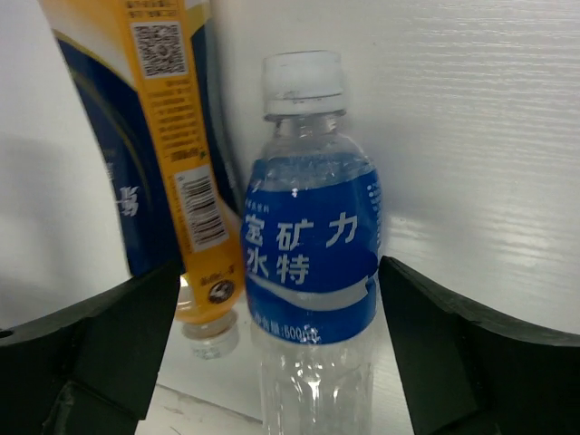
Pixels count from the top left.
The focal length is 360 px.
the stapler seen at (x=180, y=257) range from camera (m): not in the image
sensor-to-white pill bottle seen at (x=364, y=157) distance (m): not found
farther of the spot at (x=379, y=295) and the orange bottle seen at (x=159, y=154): spot at (x=379, y=295)
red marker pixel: can't see any red marker
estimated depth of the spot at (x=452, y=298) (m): 0.098
